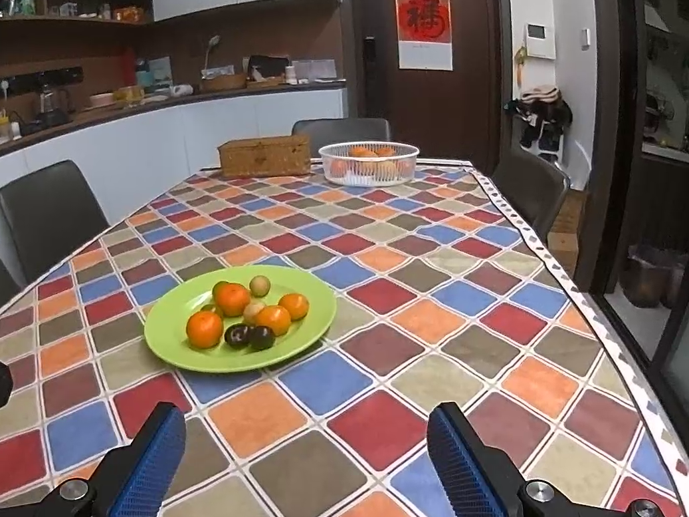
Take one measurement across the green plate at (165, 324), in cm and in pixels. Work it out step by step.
Physical size ≈ 22.1 cm
Edge pixels: (144, 328), (336, 309)
Size in pixels = √((336 - 144)² + (328 - 309)²) = 193 px
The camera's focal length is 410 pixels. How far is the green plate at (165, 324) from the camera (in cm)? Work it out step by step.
Distance from the camera = focal length × physical size / size in pixels = 410 × 22.1 / 193 = 46.9 cm
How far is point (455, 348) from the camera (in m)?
0.410
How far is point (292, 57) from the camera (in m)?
2.103
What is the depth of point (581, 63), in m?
1.495
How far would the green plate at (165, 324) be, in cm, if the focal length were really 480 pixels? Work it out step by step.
Distance from the camera = focal length × physical size / size in pixels = 480 × 22.1 / 193 = 55.0 cm
